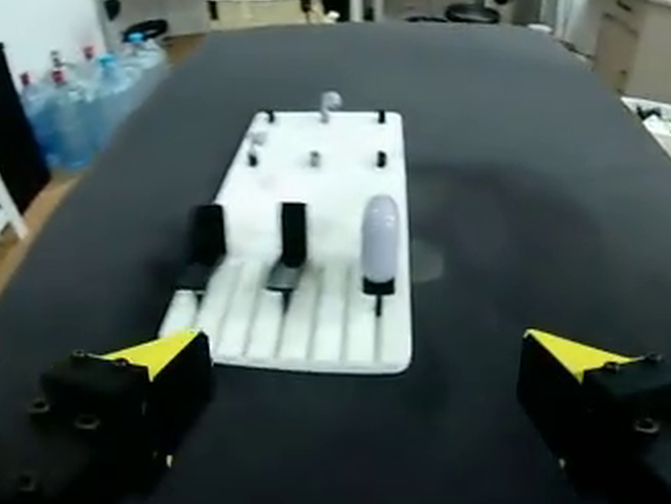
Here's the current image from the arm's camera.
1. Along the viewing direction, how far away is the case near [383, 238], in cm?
approximately 24 centimeters
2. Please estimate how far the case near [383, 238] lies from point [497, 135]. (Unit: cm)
approximately 26 centimeters
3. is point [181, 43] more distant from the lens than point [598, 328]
yes
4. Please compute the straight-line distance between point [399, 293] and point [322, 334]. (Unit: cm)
approximately 6 centimeters
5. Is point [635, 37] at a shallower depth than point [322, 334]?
no
